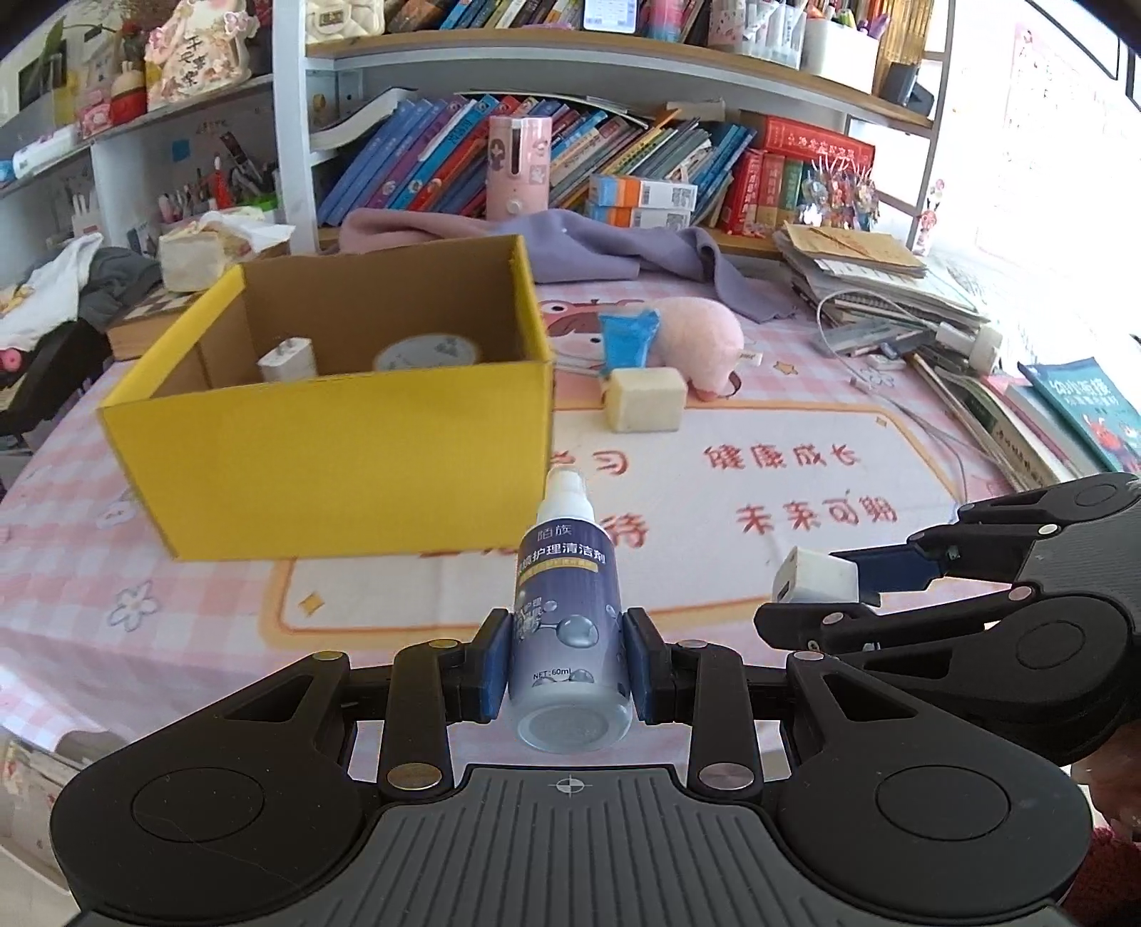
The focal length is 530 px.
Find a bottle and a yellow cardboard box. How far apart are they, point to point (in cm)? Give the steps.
Bottle: at (568, 684), depth ≈ 11.7 cm
Yellow cardboard box: at (350, 461), depth ≈ 23.7 cm
Difference in the image plane ≈ 12.0 cm
Depth difference = 23.7 - 11.7 = 12.0 cm
Straight-line distance = √(difference in the image plane² + depth difference²) = √(12.0² + 12.0²) = 17.0 cm
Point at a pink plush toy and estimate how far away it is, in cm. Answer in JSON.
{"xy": [699, 339], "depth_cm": 39.6}
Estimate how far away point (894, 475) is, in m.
0.38
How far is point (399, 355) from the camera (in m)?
0.39
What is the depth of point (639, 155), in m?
0.65
